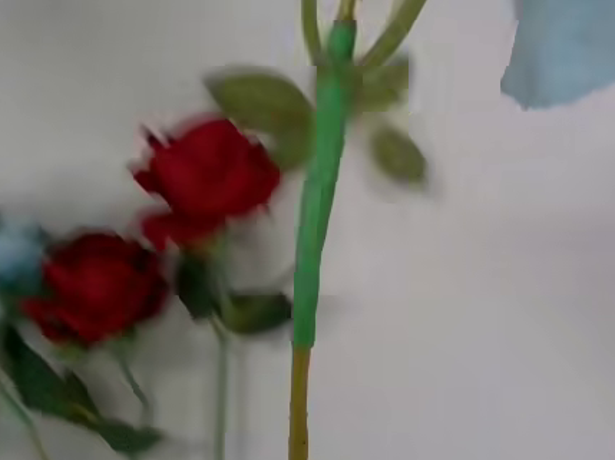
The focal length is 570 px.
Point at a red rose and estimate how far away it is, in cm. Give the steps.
Position in the image: (204, 176)
Edge pixels: (154, 193), (271, 161)
Size in the image = √((271 - 154)² + (193 - 161)²) = 121 px
Actual size ≈ 7.5 cm
Depth = focal length × actual size / size in the image = 570 × 7.5 / 121 = 35.3 cm
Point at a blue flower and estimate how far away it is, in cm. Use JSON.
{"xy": [577, 13], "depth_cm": 34.3}
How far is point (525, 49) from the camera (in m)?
0.35
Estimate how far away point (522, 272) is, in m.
0.34
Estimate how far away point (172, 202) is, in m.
0.34
